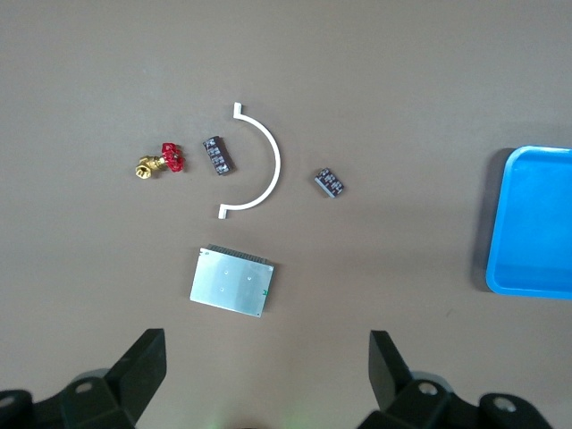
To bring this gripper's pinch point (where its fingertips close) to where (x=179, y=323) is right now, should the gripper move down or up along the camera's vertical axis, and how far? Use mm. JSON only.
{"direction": "down", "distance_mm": 137}

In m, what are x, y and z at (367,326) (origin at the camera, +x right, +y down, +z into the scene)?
(0.150, 0.206, 0.658)

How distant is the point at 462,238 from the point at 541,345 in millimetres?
273

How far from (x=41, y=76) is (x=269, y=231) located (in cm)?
47.0

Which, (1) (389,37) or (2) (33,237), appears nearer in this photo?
(1) (389,37)

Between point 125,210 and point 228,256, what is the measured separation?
20.7 centimetres

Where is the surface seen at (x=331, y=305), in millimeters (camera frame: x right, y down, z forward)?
(79, 163, 651)

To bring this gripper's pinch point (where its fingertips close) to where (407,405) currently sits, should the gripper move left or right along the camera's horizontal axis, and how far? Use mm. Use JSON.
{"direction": "right", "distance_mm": 44}

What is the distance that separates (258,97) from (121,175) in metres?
0.277

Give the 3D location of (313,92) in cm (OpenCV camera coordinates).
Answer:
(4.2, -21.4, 58.9)

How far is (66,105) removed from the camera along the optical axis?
1.940 ft

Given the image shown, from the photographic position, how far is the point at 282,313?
653 mm

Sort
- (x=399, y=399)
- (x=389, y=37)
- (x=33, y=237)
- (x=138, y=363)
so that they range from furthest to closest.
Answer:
1. (x=33, y=237)
2. (x=389, y=37)
3. (x=138, y=363)
4. (x=399, y=399)

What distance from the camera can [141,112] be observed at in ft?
1.947

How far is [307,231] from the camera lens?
628mm

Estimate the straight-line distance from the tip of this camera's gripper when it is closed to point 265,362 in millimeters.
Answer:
551

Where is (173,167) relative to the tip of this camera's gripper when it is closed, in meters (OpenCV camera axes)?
(-0.180, -0.146, 0.409)

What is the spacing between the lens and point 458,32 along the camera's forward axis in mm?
574

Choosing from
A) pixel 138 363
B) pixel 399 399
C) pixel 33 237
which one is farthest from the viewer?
pixel 33 237

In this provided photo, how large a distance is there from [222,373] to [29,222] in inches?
17.85

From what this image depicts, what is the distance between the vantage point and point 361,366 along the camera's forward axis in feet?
2.202

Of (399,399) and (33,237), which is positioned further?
(33,237)

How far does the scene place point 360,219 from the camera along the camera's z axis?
62.5 cm

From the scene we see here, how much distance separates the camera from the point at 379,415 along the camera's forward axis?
86 millimetres

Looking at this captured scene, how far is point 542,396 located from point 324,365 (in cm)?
43.9

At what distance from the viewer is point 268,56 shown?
579 mm

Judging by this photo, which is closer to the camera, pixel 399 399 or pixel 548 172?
pixel 399 399
